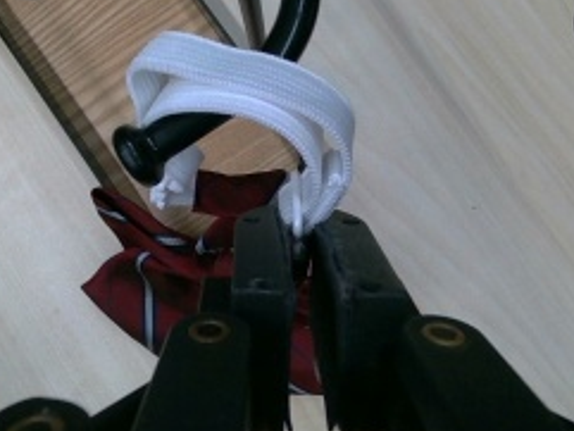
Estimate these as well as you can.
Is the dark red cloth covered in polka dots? No, it has stripes.
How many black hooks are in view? There is one black hook.
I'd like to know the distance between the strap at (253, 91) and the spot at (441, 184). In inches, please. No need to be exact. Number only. 9
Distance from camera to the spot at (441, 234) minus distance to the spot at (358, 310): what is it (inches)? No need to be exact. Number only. 9
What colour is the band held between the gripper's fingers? White.
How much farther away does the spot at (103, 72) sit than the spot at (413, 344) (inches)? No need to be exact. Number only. 8
